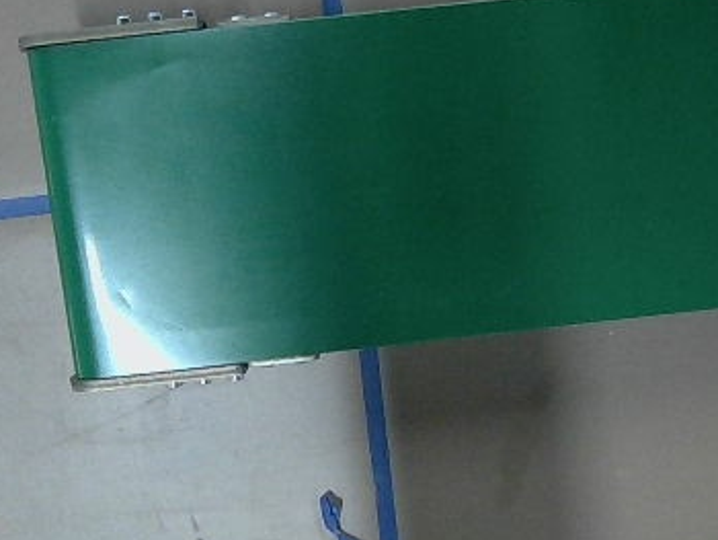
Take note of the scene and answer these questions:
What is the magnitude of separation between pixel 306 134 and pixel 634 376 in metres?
0.230

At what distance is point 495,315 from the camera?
43.4 cm

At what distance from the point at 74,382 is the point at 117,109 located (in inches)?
4.96

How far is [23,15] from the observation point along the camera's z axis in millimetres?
480

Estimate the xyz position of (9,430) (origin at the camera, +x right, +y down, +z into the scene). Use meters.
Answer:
(-0.187, 0.086, 0.507)

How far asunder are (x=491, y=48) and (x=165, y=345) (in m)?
0.198

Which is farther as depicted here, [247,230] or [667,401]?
[667,401]

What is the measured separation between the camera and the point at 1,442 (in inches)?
19.99

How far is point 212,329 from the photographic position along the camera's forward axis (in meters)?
0.430

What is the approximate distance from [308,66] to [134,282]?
0.124 meters

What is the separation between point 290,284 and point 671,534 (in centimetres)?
26.8

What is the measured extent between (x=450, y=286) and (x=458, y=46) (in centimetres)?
10.7

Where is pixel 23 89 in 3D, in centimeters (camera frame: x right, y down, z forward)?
(-17.2, -9.2, 48.5)

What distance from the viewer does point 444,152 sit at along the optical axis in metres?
0.424

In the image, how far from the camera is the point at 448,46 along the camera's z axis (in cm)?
41.8

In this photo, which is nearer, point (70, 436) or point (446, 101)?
point (446, 101)

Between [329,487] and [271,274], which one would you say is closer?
[271,274]

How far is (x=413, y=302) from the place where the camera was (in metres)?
0.432

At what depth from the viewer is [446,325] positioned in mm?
434

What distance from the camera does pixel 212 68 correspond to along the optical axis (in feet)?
1.364

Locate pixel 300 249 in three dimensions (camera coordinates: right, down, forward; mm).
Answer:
(-26, -9, 427)
